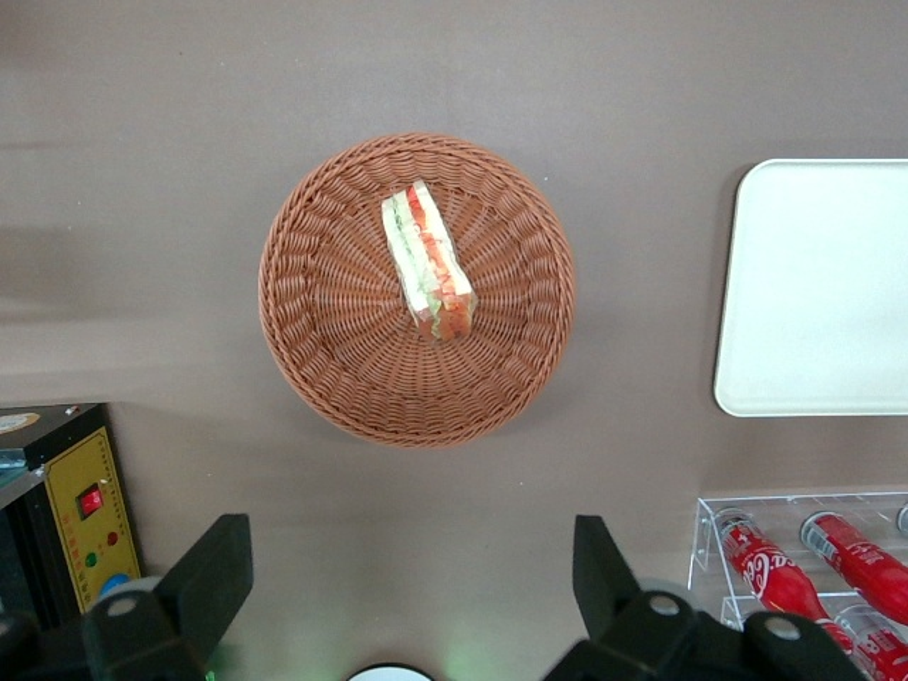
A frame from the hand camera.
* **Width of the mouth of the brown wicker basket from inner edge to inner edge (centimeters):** 27.5
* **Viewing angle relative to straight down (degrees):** 14
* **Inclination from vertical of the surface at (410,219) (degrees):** 36
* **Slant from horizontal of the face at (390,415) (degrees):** 58
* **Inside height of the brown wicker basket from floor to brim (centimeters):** 4.4
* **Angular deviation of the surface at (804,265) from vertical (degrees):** 90
